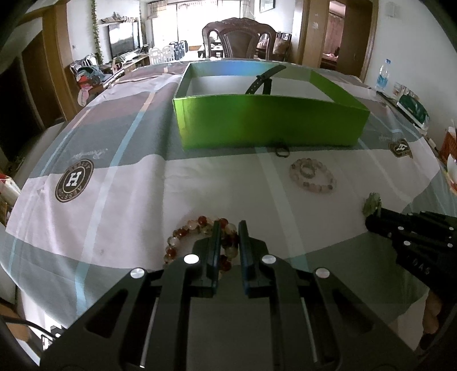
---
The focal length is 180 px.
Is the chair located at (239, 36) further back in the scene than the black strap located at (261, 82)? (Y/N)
Y
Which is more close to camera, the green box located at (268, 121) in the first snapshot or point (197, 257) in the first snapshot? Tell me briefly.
I'd say point (197, 257) in the first snapshot.
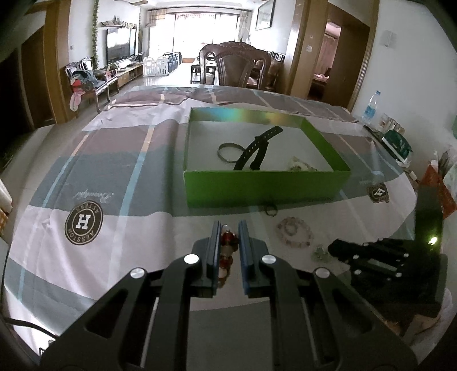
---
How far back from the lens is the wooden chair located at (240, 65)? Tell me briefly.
Somewhere near 36.5 inches.
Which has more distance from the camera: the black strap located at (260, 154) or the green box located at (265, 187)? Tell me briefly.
It's the black strap.
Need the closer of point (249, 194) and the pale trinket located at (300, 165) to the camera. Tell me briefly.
The nearer one is point (249, 194).
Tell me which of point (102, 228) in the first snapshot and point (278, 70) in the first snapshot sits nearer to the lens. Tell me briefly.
Should be point (102, 228) in the first snapshot.
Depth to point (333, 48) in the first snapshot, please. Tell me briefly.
Maybe 145.0 inches.
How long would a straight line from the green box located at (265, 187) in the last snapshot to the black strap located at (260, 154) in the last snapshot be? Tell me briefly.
roughly 3.1 inches
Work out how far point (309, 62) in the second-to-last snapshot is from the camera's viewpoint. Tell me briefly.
I'd estimate 68.6 inches.
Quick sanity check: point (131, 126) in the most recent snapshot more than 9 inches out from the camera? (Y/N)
Y
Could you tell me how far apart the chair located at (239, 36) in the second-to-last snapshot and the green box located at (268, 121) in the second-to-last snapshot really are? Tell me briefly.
Close to 39.5 inches.
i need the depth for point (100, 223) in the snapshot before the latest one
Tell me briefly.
Somewhere near 5.8 inches.
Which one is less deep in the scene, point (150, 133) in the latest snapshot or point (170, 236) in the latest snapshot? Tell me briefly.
Point (170, 236) in the latest snapshot is the nearer one.
